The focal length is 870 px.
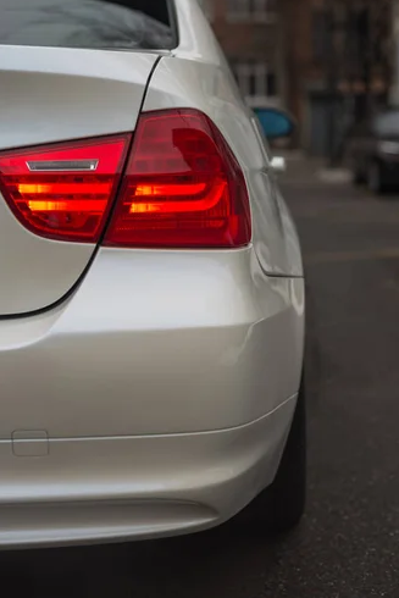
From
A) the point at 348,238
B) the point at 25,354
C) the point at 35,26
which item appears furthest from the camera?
the point at 348,238

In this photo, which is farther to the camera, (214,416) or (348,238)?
(348,238)

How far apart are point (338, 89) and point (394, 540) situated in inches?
874

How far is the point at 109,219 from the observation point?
1734 mm

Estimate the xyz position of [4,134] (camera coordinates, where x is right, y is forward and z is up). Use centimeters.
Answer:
(-38, 168, 32)

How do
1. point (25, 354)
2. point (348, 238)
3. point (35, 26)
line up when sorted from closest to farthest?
point (25, 354) → point (35, 26) → point (348, 238)

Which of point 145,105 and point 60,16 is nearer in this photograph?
point 145,105

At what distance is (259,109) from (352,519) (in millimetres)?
1966

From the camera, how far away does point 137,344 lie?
1.69m

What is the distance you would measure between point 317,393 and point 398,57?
33.1m

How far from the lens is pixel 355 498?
286 cm

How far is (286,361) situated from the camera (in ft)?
6.42

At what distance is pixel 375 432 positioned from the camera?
136 inches

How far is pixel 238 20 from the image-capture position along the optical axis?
128 feet

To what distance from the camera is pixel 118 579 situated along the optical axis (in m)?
2.37

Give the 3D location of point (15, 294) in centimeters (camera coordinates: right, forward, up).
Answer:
(-36, 170, 1)

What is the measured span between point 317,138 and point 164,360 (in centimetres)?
3759

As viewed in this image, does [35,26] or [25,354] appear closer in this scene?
[25,354]

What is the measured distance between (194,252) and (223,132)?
30cm

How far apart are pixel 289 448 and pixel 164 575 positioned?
1.61 feet

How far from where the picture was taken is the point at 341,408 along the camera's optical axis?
146 inches

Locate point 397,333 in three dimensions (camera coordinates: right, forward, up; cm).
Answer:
(115, 506, -20)

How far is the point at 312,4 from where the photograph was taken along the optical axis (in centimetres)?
3819
